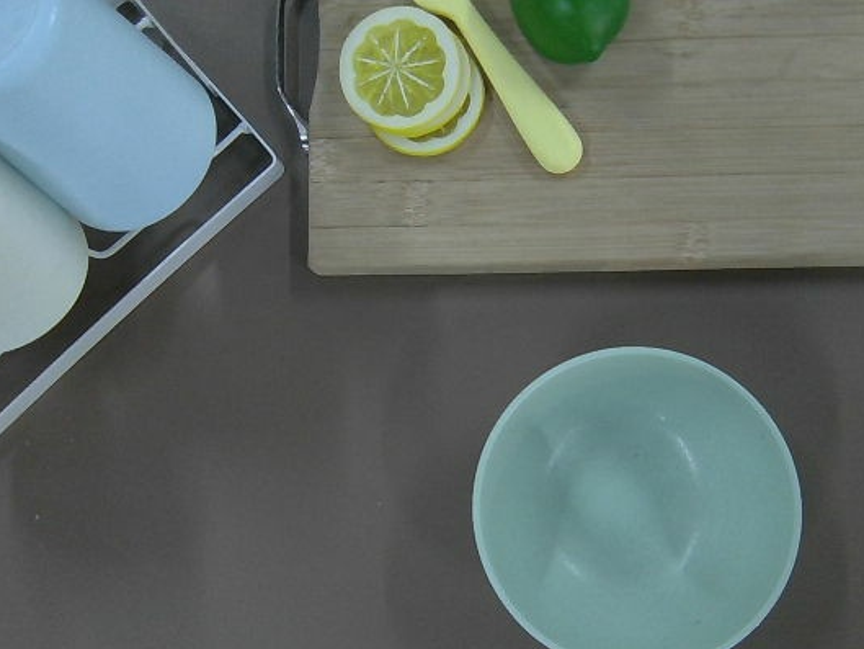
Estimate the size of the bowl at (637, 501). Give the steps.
True size ≈ 13.7 cm
Edge pixels: (520, 394), (753, 627)
Apparent size = sqrt((753 - 520)^2 + (627 - 394)^2) = 330 px
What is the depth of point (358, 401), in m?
0.386
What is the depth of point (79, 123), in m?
0.260
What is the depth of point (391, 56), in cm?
36.4
